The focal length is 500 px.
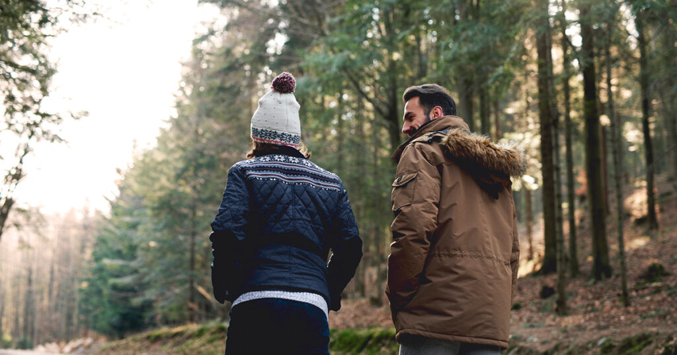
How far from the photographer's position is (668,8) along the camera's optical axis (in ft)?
22.2

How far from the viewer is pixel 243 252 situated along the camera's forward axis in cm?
248

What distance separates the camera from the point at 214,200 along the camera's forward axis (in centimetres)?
1977

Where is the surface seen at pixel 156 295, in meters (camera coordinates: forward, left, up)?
(23.23, 8.42, -5.45)

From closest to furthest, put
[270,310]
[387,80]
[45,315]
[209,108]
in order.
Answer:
[270,310]
[387,80]
[209,108]
[45,315]

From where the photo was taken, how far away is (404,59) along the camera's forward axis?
13.5m

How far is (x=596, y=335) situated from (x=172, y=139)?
1928cm

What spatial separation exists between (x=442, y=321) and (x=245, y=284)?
3.27 ft

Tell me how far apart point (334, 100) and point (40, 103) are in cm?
994

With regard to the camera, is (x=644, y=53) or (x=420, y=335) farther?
(x=644, y=53)

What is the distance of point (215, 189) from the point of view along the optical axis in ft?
62.8

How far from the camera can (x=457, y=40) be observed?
9758mm

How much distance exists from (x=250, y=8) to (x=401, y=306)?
13.0 meters

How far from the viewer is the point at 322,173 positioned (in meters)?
2.79

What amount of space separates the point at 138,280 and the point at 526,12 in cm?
2418

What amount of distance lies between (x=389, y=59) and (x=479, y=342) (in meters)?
11.5

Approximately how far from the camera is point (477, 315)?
2570 millimetres

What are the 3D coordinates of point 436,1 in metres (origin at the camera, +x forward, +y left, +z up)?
(10.62, -2.06, 3.72)

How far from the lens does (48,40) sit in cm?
857

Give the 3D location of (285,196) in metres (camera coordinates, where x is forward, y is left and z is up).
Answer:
(2.58, 0.27, -0.10)

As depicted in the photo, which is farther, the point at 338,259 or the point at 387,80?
the point at 387,80

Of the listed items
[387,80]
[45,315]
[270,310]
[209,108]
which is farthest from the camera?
[45,315]

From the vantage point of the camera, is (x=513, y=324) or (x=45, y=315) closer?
(x=513, y=324)
